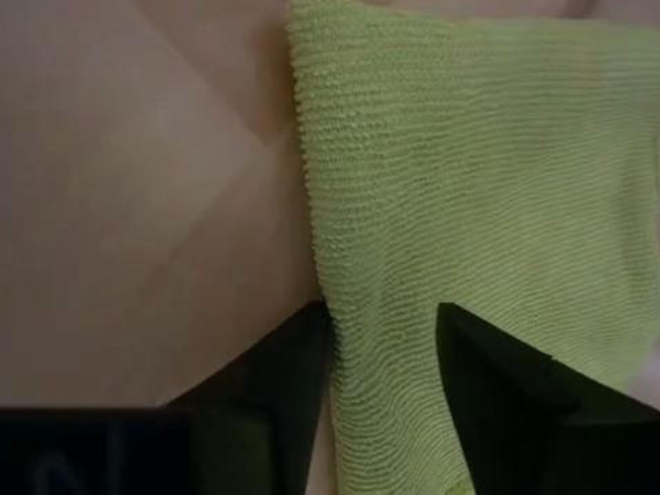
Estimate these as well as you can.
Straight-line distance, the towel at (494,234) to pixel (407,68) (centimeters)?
About 5.9 centimeters
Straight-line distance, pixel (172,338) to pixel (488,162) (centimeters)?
About 9.7 centimeters
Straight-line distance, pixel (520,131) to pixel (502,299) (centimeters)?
About 5.2 centimeters
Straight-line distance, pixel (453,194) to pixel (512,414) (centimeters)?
About 6.7 centimeters
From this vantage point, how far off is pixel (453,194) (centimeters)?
About 12.2 centimeters
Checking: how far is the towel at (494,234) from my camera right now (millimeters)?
About 134 millimeters
